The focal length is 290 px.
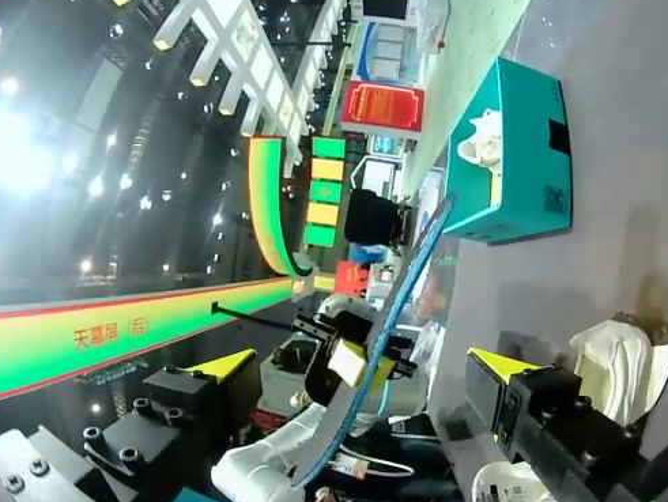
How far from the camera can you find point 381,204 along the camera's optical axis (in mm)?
7020

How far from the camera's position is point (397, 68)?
260.49 inches

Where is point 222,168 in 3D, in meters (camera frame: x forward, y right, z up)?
(7.278, -3.089, 2.251)

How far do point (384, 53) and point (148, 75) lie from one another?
6030 millimetres

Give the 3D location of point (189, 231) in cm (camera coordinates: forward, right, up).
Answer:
(672.5, -370.0, 48.4)

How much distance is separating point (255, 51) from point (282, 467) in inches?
346.26

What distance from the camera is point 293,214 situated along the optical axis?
28.882 feet

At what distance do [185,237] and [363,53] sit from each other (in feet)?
22.56

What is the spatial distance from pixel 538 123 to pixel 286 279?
8820mm

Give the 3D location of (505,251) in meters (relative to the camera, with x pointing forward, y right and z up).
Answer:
(0.584, 0.395, 0.000)

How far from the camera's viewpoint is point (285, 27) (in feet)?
22.88

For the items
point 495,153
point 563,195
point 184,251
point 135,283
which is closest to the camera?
point 563,195

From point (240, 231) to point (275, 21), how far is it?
21.897ft

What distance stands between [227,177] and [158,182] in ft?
7.71

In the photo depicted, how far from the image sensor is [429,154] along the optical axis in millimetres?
5704

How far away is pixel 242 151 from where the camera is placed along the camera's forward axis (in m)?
7.84

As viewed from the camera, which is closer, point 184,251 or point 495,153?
point 495,153

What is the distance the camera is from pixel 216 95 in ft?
20.72

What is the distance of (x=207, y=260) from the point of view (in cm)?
748.2

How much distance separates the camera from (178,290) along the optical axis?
6.57 meters

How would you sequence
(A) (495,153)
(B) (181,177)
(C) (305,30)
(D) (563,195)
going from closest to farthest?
1. (D) (563,195)
2. (A) (495,153)
3. (B) (181,177)
4. (C) (305,30)

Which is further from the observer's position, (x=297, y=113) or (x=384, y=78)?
(x=297, y=113)

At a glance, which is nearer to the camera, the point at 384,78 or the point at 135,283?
the point at 135,283
